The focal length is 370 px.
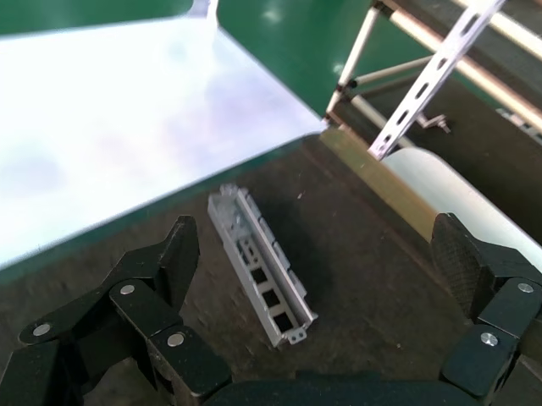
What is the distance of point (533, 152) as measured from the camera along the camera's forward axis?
1.28 m

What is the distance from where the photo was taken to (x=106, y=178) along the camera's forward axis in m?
0.46

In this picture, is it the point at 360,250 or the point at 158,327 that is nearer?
the point at 158,327

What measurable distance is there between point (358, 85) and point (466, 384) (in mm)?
1297

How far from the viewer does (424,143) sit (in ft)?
3.80

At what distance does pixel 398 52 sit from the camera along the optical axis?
1.62 metres

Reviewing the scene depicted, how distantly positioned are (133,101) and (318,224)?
36.2cm

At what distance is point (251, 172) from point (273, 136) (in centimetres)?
23.5

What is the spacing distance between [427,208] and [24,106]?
1.662 feet

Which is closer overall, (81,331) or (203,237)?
(81,331)

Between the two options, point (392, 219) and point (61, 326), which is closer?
point (61, 326)

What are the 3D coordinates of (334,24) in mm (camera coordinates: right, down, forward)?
(309, -869, 1783)

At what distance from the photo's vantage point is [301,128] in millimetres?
612

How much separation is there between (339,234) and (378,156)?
0.863 feet

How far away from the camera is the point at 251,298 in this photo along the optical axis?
0.28 m

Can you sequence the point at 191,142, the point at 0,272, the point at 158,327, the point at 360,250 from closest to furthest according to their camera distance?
the point at 158,327 < the point at 0,272 < the point at 360,250 < the point at 191,142

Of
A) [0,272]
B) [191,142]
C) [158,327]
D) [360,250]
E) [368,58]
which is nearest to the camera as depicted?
[158,327]

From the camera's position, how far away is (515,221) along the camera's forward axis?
104.8 centimetres

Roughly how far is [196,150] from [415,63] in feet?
3.85

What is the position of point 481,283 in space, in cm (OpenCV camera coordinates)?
(7.0, 2.7, 11.7)

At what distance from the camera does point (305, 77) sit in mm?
1532

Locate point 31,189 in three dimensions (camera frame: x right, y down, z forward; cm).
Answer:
(-26.6, -1.6, 42.4)

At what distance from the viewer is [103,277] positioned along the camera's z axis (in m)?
0.27
